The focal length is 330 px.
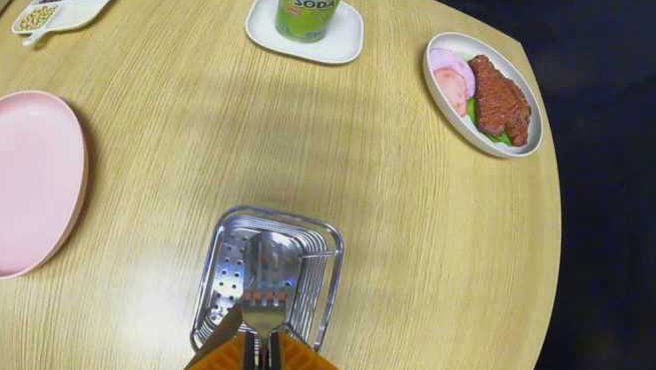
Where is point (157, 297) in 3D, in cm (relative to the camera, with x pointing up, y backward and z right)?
(-10.5, -22.5, -13.5)

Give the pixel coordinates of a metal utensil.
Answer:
(266, 271)

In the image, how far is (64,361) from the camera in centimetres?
17.6

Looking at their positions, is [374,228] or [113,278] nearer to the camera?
[113,278]

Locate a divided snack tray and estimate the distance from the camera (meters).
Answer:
(72,0), 0.269 meters

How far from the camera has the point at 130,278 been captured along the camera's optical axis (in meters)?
0.22

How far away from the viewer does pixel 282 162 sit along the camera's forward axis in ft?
0.96

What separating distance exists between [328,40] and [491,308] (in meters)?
0.39

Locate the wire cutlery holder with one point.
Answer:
(322, 262)

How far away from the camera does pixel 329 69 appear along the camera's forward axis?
13.53 inches

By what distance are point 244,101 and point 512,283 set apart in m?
0.37

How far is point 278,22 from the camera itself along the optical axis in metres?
0.32

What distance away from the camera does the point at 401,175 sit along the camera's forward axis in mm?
322

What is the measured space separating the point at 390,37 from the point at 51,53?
430 mm

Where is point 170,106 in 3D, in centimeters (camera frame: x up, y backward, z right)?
(8.9, -28.0, -14.6)

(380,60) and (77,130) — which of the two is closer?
(77,130)

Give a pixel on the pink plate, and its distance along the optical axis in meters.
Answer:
(12,181), 0.204 meters

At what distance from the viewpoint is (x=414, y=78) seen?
374 mm

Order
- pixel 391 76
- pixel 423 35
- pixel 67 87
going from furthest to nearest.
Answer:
pixel 423 35 → pixel 391 76 → pixel 67 87

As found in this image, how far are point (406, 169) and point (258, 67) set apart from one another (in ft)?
0.63

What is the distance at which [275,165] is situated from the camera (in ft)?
0.95
